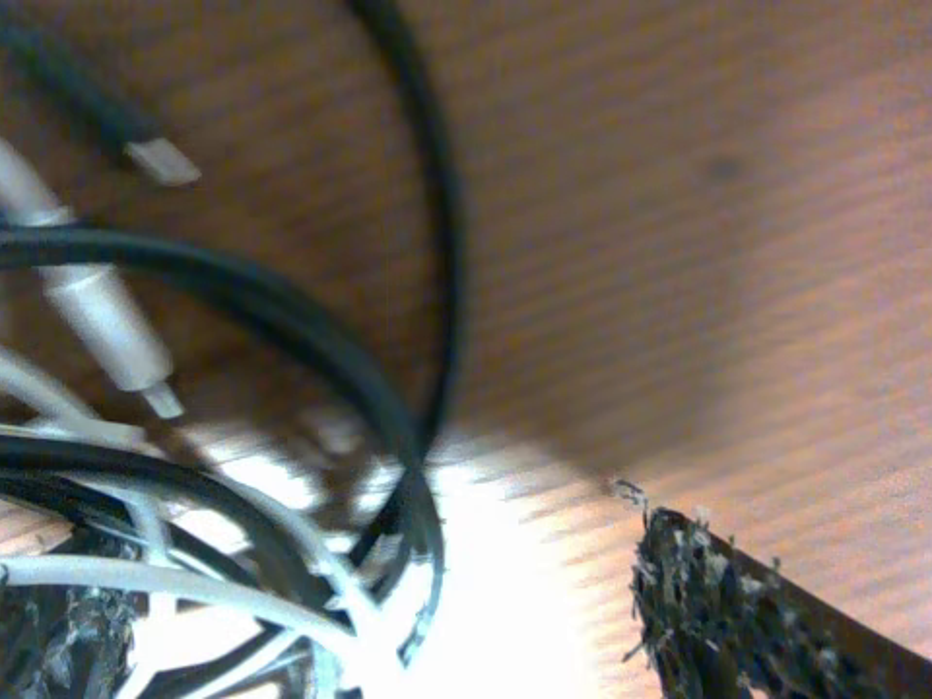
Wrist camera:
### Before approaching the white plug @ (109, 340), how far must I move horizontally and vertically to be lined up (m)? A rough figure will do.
left: 0.04, up: 0.03

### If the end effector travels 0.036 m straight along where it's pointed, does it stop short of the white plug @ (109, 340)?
No

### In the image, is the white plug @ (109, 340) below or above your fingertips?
Above

